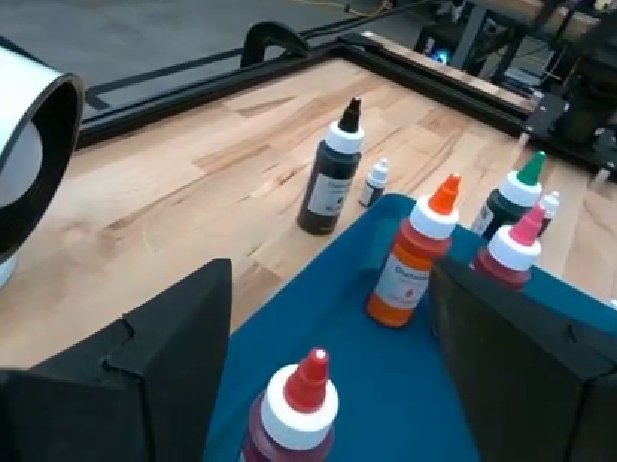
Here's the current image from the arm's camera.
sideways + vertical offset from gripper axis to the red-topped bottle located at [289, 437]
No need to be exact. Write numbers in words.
left by one centimetre and down by eight centimetres
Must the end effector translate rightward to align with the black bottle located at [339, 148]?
yep
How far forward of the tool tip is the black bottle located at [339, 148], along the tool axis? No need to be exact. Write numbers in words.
twenty-six centimetres
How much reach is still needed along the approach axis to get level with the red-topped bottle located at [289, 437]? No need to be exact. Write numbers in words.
three centimetres
